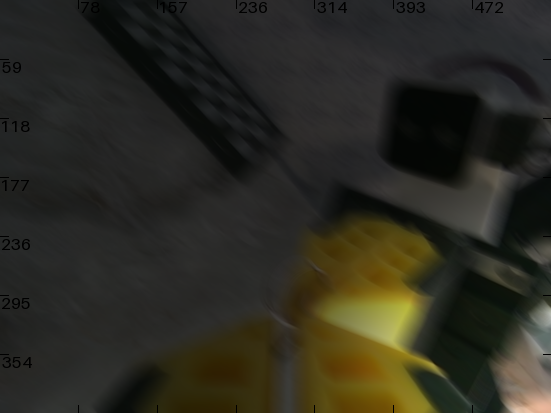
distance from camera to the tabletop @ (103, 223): 35.8 centimetres
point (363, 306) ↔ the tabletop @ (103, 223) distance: 33.0 centimetres
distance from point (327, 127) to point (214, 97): 26.0 centimetres
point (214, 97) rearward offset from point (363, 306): 47.5 centimetres
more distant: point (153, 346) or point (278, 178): Point (278, 178)
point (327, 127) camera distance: 72.6 centimetres
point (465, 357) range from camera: 14.8 centimetres
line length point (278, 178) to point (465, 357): 54.9 centimetres
